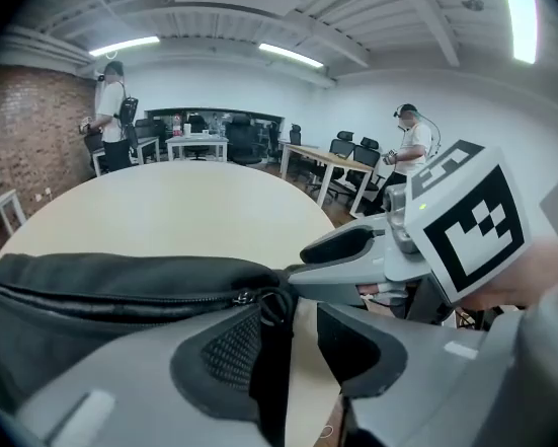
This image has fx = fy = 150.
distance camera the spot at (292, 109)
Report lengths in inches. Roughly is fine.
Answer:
148in
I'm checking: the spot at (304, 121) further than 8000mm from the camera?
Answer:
no
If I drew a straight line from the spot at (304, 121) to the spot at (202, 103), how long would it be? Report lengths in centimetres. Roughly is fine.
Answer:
281cm
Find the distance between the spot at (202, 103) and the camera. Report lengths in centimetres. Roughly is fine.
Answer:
297cm
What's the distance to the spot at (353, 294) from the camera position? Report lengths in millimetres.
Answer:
102mm
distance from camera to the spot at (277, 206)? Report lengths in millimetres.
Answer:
364mm
